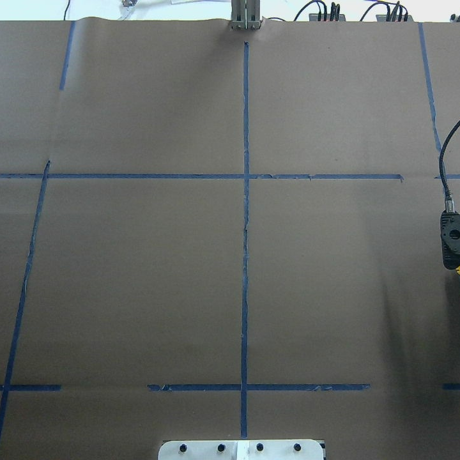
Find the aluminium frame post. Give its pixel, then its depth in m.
(246, 14), 0.991 m
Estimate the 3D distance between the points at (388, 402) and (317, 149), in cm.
49.9
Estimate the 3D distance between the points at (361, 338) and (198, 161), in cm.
46.3
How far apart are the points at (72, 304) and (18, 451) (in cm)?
24.2
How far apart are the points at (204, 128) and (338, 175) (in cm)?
29.7
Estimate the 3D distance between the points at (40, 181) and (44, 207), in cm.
6.4
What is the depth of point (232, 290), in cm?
81.5
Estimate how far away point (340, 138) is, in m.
0.932
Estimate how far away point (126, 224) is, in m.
0.859
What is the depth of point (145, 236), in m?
0.852
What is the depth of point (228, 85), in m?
0.977
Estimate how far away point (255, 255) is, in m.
0.840
